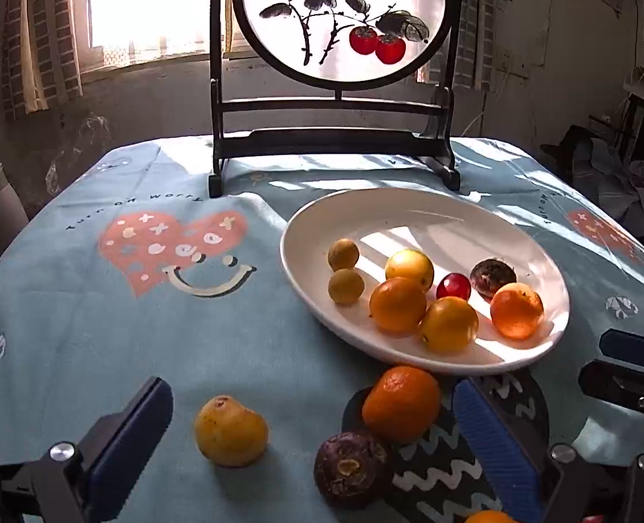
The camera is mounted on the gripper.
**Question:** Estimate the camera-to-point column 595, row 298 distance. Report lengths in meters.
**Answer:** 0.286m

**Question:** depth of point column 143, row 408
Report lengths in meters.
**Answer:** 0.085m

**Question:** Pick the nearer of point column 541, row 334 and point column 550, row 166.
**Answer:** point column 541, row 334

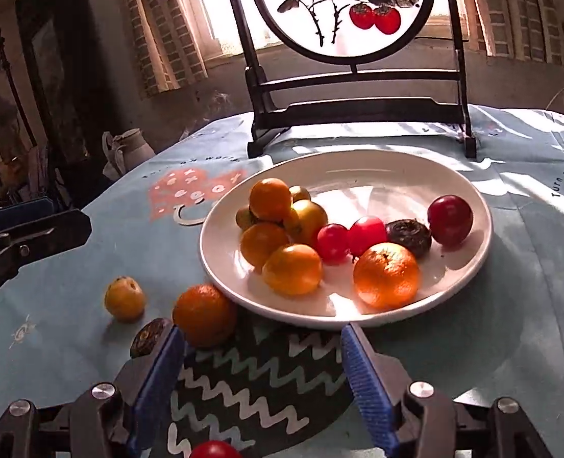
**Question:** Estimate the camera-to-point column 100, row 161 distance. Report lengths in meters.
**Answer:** 1.425m

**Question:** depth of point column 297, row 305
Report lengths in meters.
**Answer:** 0.219m

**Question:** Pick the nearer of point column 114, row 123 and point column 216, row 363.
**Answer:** point column 216, row 363

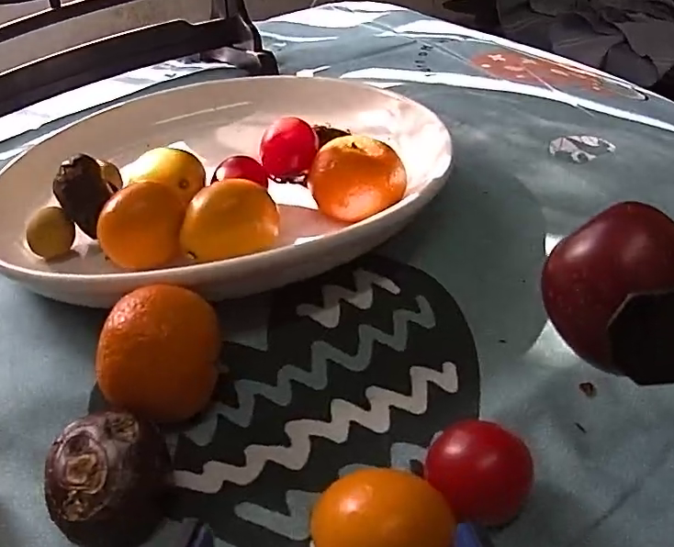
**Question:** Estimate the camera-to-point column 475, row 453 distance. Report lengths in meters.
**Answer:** 0.140m

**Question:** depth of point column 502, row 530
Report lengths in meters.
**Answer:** 0.145m

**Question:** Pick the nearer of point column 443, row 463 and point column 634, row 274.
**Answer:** point column 634, row 274

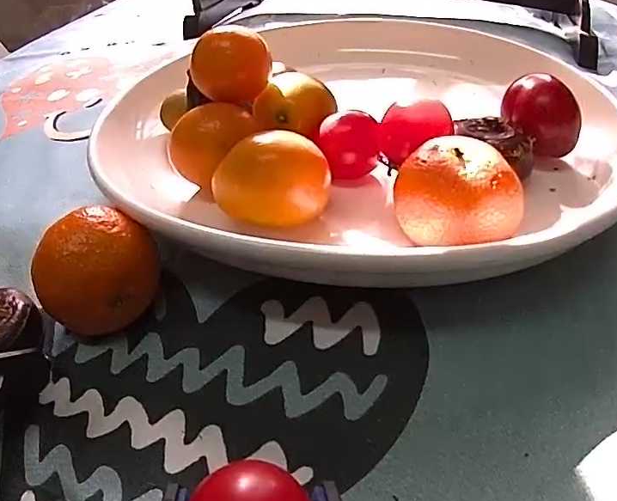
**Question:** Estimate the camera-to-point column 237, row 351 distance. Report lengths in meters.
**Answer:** 0.168m

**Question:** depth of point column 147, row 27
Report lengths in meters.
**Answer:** 0.518m

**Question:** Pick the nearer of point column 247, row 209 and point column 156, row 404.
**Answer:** point column 156, row 404

